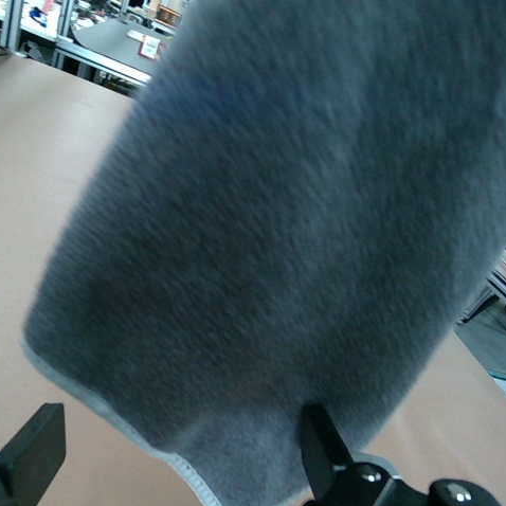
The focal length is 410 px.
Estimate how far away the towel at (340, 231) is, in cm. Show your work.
True size ≈ 11.1 cm
Edges: (134, 102), (462, 307)
Size in the image = sqrt((462 - 134)^2 + (307 - 102)^2) = 387 px
Distance from the camera = focal length * true size / size in the image = 410 * 11.1 / 387 = 11.8 cm
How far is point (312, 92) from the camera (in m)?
0.102
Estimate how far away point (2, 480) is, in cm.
11.0
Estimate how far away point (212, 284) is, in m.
0.126
